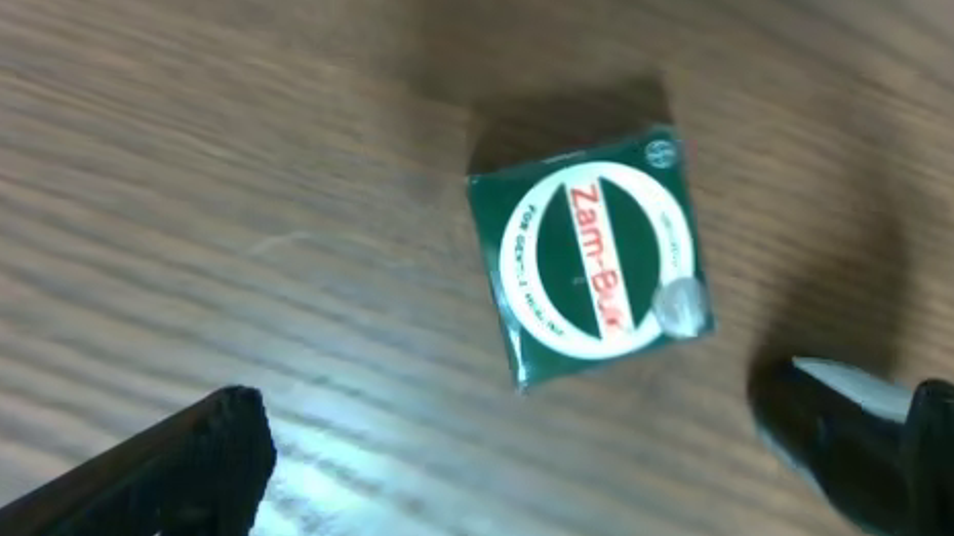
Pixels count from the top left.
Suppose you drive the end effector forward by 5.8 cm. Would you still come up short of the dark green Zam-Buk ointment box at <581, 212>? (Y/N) Y
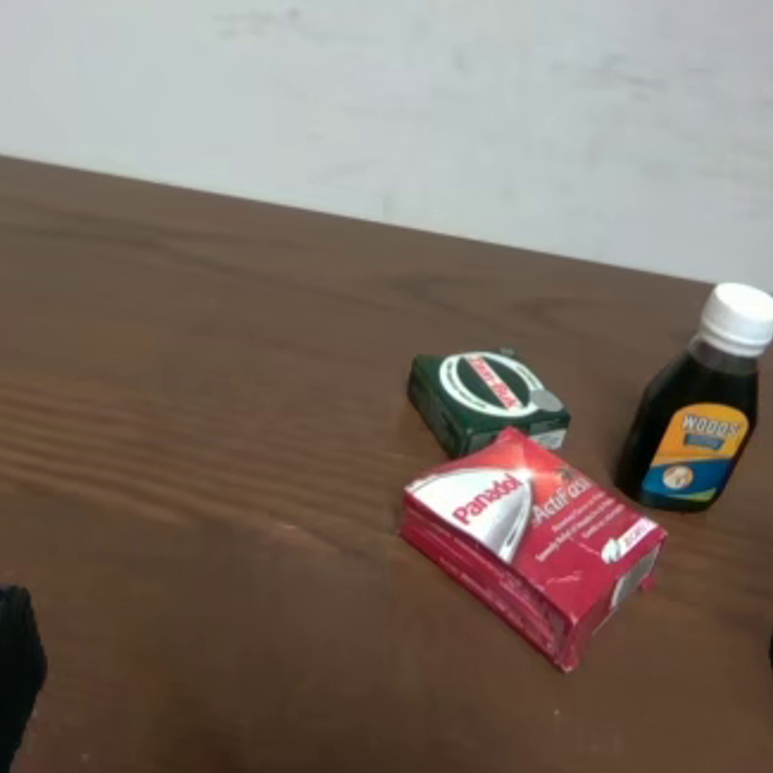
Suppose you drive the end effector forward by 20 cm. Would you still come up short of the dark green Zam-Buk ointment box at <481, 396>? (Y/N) Y
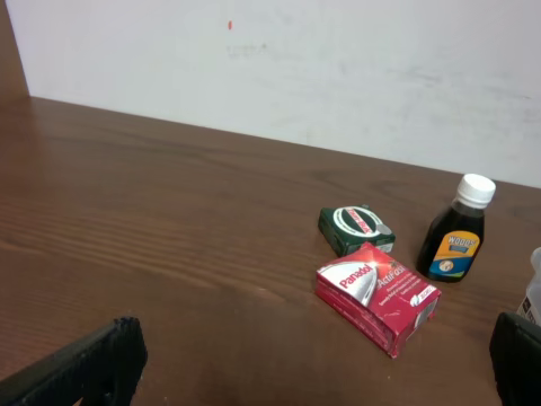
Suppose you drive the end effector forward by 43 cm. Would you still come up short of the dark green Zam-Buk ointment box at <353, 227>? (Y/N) N
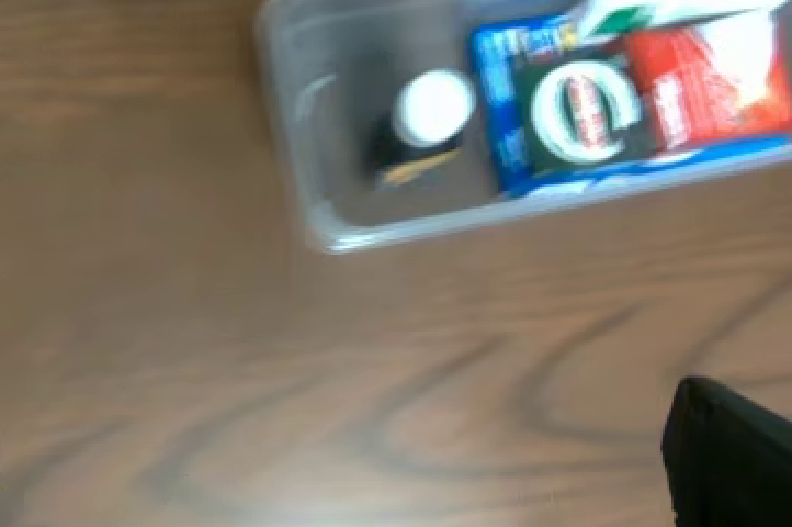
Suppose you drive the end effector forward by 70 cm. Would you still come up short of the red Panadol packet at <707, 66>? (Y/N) N
